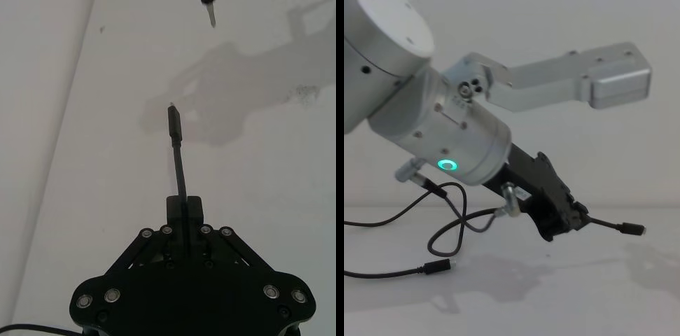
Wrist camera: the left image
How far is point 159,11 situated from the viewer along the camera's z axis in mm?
316

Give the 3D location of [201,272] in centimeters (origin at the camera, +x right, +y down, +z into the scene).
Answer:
(1.4, 4.3, 11.3)

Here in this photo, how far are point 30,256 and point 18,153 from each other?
11.8 centimetres

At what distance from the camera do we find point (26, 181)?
1.070 feet

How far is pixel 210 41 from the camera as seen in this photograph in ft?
0.87

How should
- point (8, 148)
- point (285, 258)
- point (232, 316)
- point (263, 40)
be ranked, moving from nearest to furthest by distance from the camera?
point (232, 316), point (285, 258), point (263, 40), point (8, 148)

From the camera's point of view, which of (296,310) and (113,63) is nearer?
(296,310)

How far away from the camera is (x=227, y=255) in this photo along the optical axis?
0.14 metres

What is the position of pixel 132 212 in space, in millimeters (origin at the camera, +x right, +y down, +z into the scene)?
(-34, 41, 260)

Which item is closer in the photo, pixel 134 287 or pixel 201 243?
pixel 134 287

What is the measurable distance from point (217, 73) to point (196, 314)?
8.27 inches

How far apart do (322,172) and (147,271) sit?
0.465 feet

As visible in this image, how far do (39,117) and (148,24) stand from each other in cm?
17.1

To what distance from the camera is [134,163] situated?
272mm

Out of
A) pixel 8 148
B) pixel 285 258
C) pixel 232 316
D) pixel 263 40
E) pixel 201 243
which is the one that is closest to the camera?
pixel 232 316

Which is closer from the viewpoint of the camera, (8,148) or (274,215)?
(274,215)

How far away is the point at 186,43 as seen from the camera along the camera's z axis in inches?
11.04

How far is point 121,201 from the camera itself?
26.9 cm

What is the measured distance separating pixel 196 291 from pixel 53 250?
0.24 meters

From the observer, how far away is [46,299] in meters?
0.28

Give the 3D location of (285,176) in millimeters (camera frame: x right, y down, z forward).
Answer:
(86, 6, 198)

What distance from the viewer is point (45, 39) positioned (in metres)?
0.34

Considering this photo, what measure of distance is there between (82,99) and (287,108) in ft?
0.78
